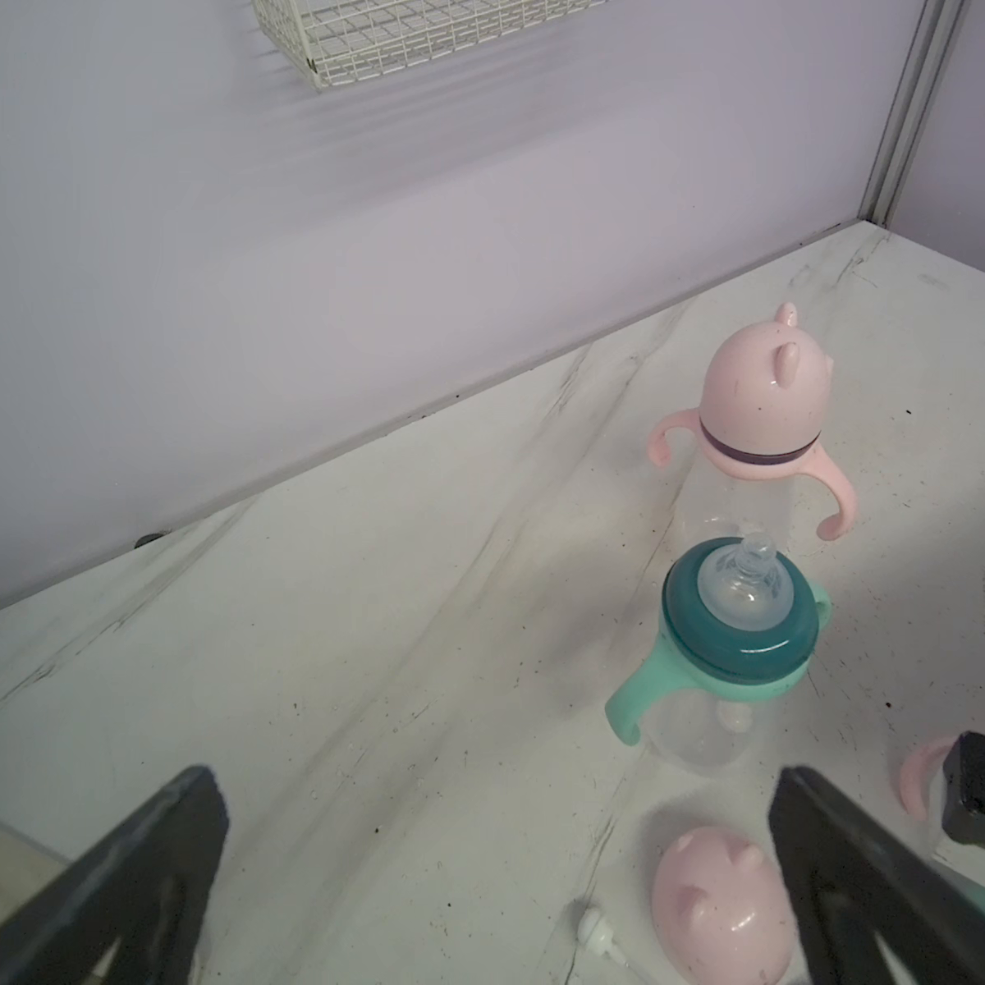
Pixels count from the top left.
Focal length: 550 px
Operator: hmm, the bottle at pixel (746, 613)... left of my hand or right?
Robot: Should be right.
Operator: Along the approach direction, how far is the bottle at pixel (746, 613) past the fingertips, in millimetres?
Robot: About 130 mm, forward only.
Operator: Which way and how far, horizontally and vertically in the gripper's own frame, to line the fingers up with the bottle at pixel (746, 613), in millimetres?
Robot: Move 105 mm to the right and 68 mm down.
